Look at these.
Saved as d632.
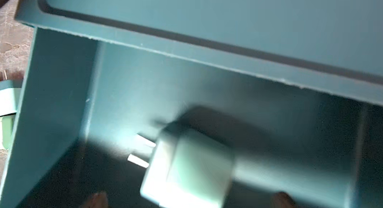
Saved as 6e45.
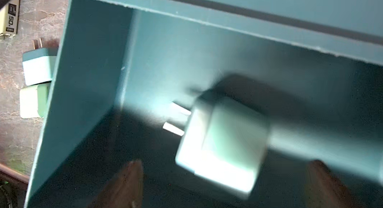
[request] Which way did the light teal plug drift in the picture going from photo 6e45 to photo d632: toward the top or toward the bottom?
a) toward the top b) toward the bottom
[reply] b
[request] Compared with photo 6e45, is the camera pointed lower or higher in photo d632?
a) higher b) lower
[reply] a
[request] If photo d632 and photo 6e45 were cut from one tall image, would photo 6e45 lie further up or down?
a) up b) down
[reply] b
